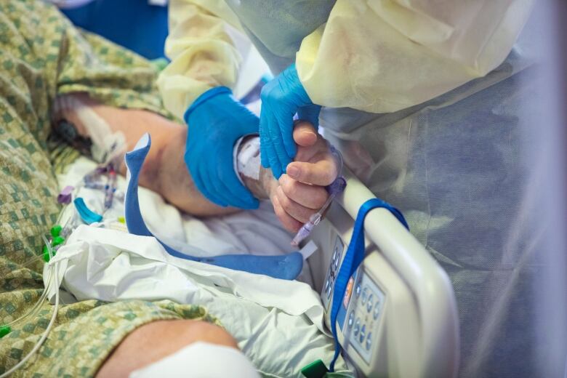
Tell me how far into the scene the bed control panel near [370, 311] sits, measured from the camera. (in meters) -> 0.919 m
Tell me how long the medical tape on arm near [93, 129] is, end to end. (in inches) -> 5.2 in
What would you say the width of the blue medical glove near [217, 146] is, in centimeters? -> 10.2 cm
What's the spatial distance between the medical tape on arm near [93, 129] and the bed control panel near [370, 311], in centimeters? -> 61.3 cm
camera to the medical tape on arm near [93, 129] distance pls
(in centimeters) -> 133.3 cm
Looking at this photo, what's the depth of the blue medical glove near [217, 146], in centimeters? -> 116.1 cm
